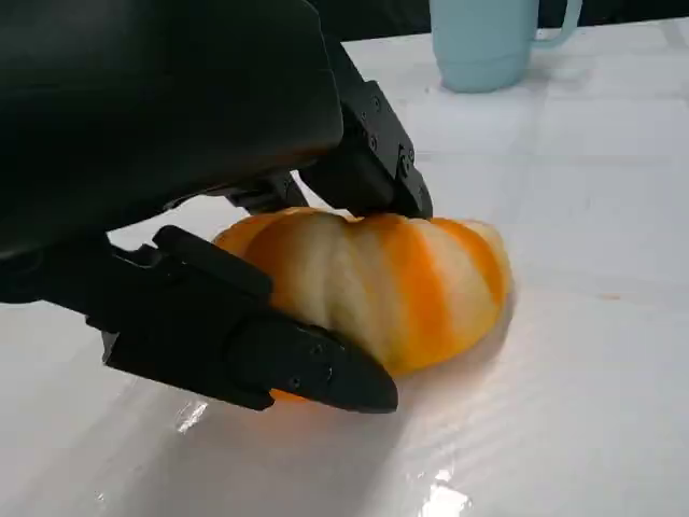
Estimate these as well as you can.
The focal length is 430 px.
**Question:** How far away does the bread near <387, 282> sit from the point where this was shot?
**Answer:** 12.7 cm.

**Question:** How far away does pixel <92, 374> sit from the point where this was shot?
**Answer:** 17.5 cm.

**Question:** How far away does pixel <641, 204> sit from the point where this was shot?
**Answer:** 18.8 cm.

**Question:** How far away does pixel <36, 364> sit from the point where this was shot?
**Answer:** 18.5 cm.

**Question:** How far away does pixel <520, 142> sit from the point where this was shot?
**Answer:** 24.4 cm.

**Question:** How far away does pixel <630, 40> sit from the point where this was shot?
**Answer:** 34.1 cm.

